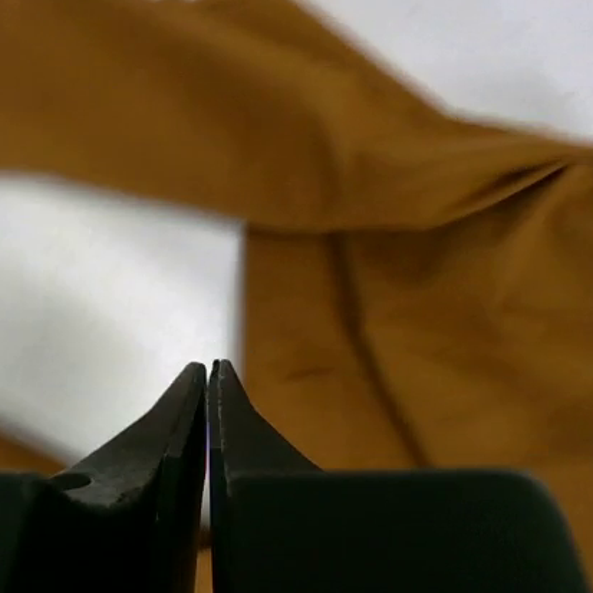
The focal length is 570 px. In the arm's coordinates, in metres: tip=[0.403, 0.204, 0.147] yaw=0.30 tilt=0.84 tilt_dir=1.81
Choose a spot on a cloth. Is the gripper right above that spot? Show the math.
Cloth: at (464, 285)
Going straight down, the gripper lands at: (209, 373)
Error right in the picture ~ 0.121 m
Error up in the picture ~ 0.020 m
Picture right, in the arm's axes = (cos(yaw), sin(yaw)) = (cos(0.30), sin(0.30)) = (0.955, 0.296)
Picture up, in the arm's axes = (-sin(yaw), cos(yaw)) = (-0.296, 0.955)
Move = error right * picture right + error up * picture up = 0.121 * (0.955, 0.296) + 0.020 * (-0.296, 0.955) = (0.110, 0.055) m
New position = tip + move = (0.403, 0.204) + (0.110, 0.055) = (0.513, 0.259) m
Length of the move = sqrt(0.110**2 + 0.055**2) = 0.123 m
Lined up (within 0.02 m)? 0.123 >= 0.02, so no
